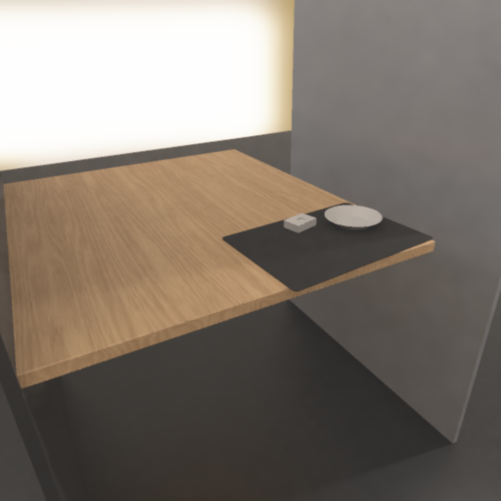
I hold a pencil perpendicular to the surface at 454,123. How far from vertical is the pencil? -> approximately 90°
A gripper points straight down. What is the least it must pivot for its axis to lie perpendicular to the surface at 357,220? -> approximately 1°
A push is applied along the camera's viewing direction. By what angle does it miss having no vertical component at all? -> approximately 27°
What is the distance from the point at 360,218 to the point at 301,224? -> approximately 167 mm
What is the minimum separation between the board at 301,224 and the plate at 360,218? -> approximately 23 mm
